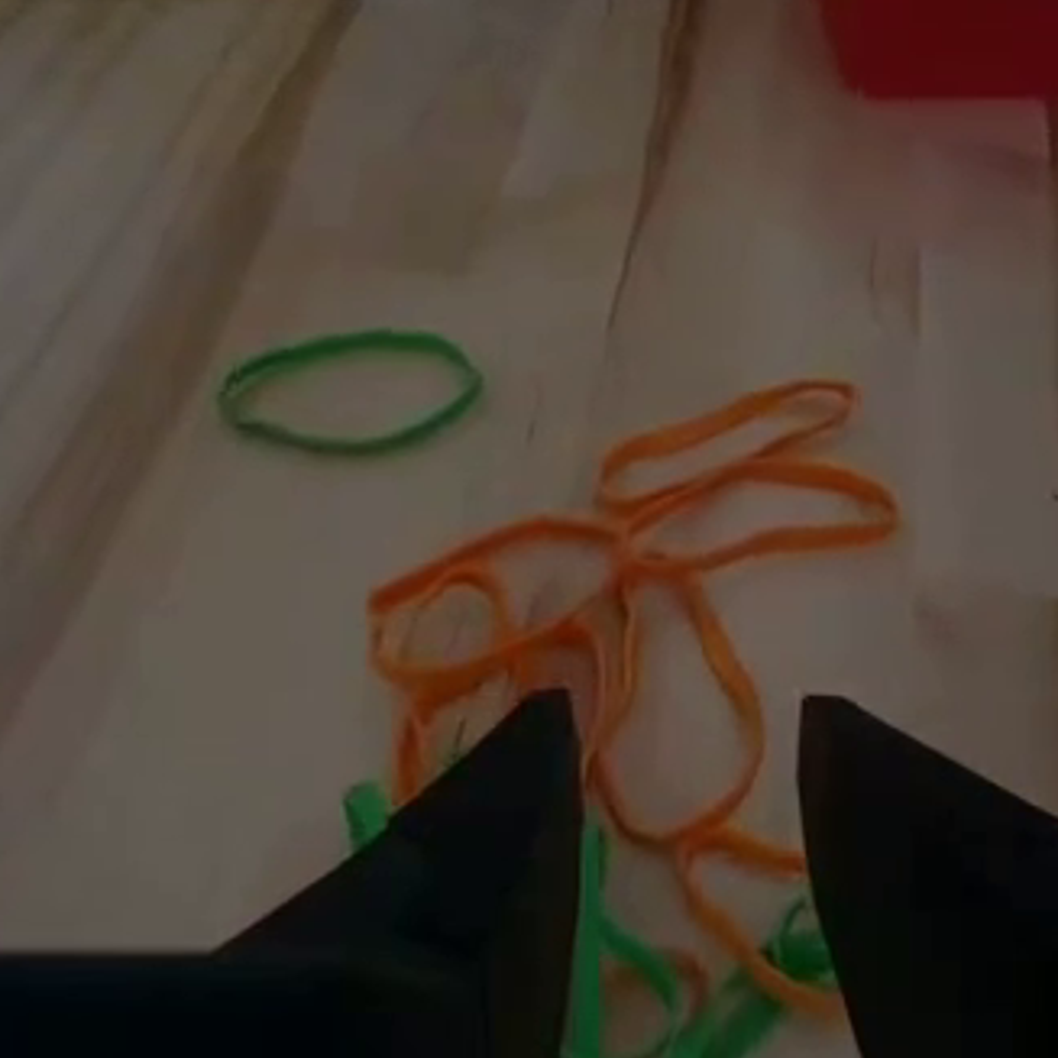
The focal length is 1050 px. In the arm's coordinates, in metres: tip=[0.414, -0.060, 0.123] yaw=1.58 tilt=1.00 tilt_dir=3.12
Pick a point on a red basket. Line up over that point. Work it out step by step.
Red basket: at (933, 37)
Spot straight below the gripper: (631, 1038)
Gap right in the image: about 0.109 m
Gap up in the image: about 0.318 m
Image right, in the arm's axes = (cos(yaw), sin(yaw)) = (cos(1.58), sin(1.58)) = (-0.009, 1.000)
Image up, in the arm's axes = (-sin(yaw), cos(yaw)) = (-1.000, -0.009)
Move = gap right * image right + gap up * image up = 0.109 * (-0.009, 1.000) + 0.318 * (-1.000, -0.009) = (-0.319, 0.106) m
Target = tip + move = (0.414, -0.060) + (-0.319, 0.106) = (0.095, 0.046) m
Length of the move = sqrt((-0.319)^2 + 0.106^2) = 0.336 m
Lined up before the move (within 0.02 m)? 0.336 >= 0.02, so no
